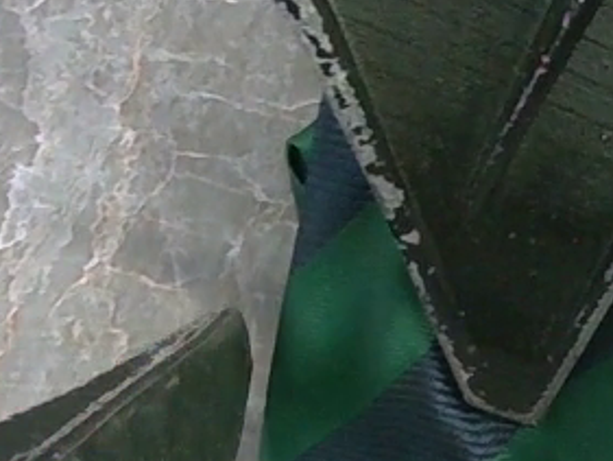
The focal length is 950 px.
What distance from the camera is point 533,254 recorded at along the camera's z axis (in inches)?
4.92

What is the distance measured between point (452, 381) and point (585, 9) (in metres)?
0.06

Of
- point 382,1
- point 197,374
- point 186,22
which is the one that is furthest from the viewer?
point 186,22

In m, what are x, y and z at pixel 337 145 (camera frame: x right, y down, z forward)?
(0.005, -0.013, 0.145)

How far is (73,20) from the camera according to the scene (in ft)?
0.80

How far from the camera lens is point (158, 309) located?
21.5 centimetres

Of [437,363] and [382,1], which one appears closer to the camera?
[382,1]

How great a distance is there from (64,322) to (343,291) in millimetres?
94

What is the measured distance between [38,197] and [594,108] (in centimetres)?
14.9

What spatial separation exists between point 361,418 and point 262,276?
70 millimetres

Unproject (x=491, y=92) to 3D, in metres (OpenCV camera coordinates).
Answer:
(0.023, -0.017, 0.116)

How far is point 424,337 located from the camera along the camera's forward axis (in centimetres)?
13.9

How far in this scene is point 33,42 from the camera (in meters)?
0.24

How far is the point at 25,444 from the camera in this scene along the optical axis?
0.10 meters

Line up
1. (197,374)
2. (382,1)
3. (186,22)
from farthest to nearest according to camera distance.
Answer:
(186,22) → (197,374) → (382,1)

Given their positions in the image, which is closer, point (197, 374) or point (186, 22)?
point (197, 374)

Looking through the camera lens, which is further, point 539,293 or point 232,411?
point 232,411

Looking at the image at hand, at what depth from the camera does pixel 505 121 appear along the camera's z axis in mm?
117

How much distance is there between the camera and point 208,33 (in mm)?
236

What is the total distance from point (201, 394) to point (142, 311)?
8.2 cm

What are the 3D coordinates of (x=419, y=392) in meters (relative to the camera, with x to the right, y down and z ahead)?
(0.017, 0.024, 0.142)

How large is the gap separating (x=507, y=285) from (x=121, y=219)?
11.7 cm

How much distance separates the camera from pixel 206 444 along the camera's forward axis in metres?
0.14
